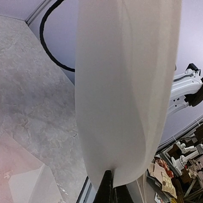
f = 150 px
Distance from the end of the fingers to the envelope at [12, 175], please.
My estimate: 232 millimetres.
